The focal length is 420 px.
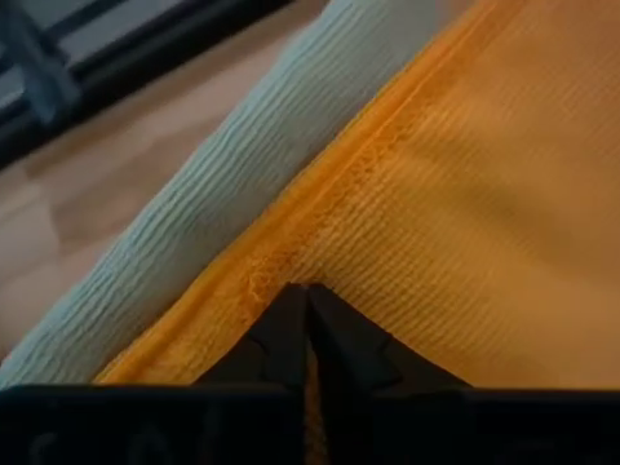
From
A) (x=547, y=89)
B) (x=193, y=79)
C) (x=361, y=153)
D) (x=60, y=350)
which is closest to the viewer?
(x=60, y=350)

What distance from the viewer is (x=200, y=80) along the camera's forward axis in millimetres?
210

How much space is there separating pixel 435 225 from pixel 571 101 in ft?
0.22

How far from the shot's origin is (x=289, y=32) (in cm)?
21.3

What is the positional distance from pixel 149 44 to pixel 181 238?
0.500ft

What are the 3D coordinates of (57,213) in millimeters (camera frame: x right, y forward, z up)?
(-128, 201, 10)

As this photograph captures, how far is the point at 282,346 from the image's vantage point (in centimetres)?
7.0

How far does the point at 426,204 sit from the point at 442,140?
20mm

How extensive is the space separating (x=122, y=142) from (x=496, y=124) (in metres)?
0.17

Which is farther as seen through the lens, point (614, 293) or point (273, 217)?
point (614, 293)

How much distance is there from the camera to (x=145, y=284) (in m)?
0.10

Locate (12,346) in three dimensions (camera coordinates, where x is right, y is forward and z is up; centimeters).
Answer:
(-14.5, 18.9, -5.6)

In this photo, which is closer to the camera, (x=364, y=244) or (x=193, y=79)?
(x=364, y=244)

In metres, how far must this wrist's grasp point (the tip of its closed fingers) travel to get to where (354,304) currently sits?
0.01

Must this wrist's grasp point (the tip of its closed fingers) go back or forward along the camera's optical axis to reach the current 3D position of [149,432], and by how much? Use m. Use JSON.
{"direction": "back", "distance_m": 0.076}

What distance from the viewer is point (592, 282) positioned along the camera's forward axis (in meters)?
0.13

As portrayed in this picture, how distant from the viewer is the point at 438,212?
4.78 inches

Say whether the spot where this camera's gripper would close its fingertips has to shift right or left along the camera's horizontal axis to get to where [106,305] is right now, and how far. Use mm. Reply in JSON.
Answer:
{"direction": "left", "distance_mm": 50}

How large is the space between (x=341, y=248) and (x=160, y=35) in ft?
0.55

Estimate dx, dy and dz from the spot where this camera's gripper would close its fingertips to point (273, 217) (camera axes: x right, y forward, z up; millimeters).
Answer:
(-10, -1, 24)

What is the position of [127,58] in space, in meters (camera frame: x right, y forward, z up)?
(-0.094, 0.207, 0.089)

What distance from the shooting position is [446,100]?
12.7cm

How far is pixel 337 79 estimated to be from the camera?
11.8 cm

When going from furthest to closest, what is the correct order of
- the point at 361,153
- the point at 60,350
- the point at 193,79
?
1. the point at 193,79
2. the point at 361,153
3. the point at 60,350

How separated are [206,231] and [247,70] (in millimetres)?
133

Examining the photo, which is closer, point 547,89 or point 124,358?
point 124,358

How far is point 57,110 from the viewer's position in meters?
0.20
